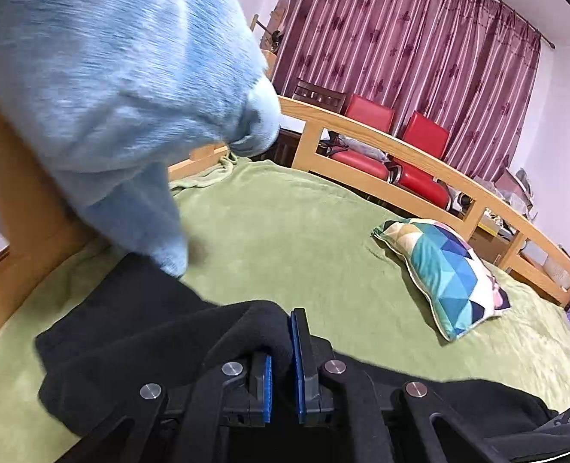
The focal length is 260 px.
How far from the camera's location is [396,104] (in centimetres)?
177.8

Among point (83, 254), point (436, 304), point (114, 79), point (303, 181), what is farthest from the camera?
point (303, 181)

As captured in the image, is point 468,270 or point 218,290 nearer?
point 218,290

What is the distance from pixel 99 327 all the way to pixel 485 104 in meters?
2.623

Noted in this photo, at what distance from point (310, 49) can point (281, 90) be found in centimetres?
43.1

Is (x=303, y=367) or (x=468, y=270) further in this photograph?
(x=468, y=270)

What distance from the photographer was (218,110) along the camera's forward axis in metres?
0.223

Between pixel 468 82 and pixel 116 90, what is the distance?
7.969 ft

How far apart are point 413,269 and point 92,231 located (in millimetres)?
618

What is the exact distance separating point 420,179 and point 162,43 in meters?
1.684

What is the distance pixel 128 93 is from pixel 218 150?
0.668 meters

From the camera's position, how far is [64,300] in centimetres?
24.7

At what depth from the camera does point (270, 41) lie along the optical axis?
5.857ft

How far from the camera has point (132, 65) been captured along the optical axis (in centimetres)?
12.9

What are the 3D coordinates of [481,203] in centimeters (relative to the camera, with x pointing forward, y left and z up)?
(74.6, -69.6, 11.2)

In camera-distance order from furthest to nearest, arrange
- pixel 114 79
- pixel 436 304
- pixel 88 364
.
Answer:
pixel 436 304 → pixel 88 364 → pixel 114 79

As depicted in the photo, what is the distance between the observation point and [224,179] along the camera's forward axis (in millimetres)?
701

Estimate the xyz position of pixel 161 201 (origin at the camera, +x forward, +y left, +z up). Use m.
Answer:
(0.365, 0.184, 0.047)

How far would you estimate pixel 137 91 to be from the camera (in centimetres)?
14.4

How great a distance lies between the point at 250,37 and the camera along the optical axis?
229 mm

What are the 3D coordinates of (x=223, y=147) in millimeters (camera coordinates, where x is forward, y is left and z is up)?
(814, 198, 273)

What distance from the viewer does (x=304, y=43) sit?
1723mm
